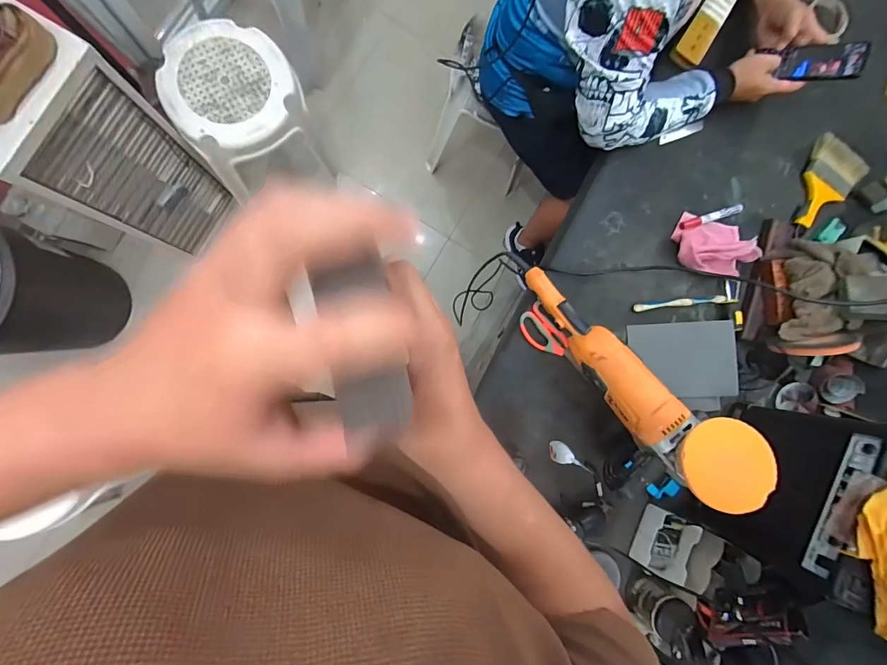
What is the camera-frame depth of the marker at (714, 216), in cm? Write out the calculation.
Opposite edges: (678, 226), (743, 207)
True span parallel to the image plane ~ 13.2 cm
Apparent span = sqrt((743 - 678)**2 + (226 - 207)**2) = 68 px
Focal length ~ 400 px
Distance from the camera = focal length * true span / apparent span = 400 * 13.2 / 68 = 77.6 cm
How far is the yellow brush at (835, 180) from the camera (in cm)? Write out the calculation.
Opposite edges: (855, 152), (793, 222)
True span parallel to the image plane ~ 19.1 cm
Apparent span = sqrt((855 - 793)**2 + (222 - 152)**2) = 94 px
Distance from the camera = focal length * true span / apparent span = 400 * 19.1 / 94 = 81.3 cm
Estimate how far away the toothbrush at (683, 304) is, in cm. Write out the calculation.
Opposite edges: (631, 309), (732, 299)
True span parallel to the image plane ~ 19.3 cm
Apparent span = sqrt((732 - 631)**2 + (309 - 299)**2) = 101 px
Distance from the camera = focal length * true span / apparent span = 400 * 19.3 / 101 = 76.4 cm
